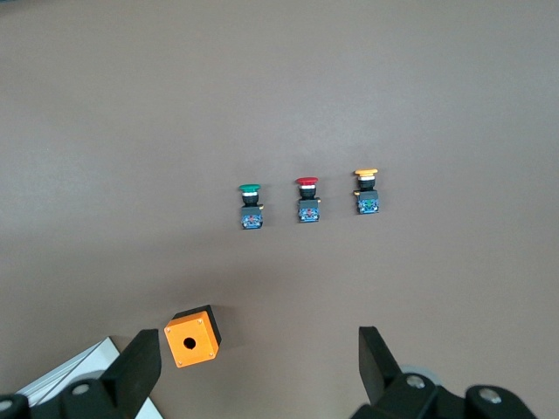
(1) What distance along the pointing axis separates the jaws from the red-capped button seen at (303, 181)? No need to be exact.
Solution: 17 inches forward.
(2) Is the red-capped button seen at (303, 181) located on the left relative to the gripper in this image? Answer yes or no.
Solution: no
